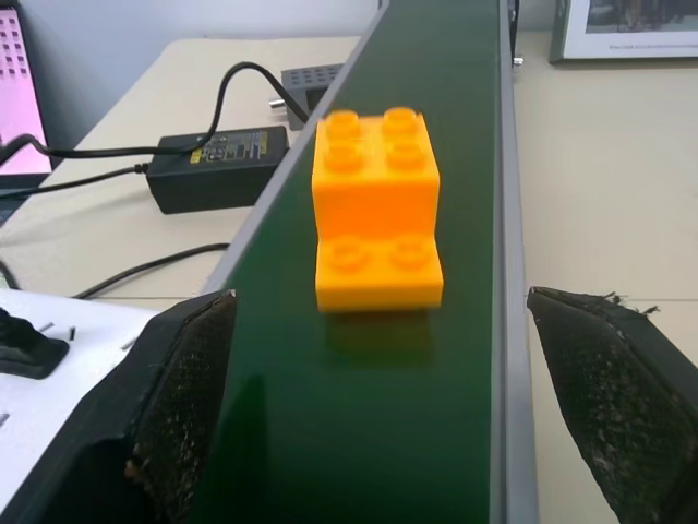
How far back from the lens is point (397, 322) (centimetres)? -> 12.2 centimeters
Need depth of point (513, 173) from the camera. [centimetres] -> 17.5 centimeters
Which object has the greater depth, point (636, 408) or the yellow-orange stepped block @ (377, 217)? -> the yellow-orange stepped block @ (377, 217)
What's the length of the vector from point (672, 48) to point (372, 203) (centimetres)? -> 44.9 centimeters
What's the length of the vector from point (100, 298) to point (636, 408) (centimetres)? -> 26.7 centimeters
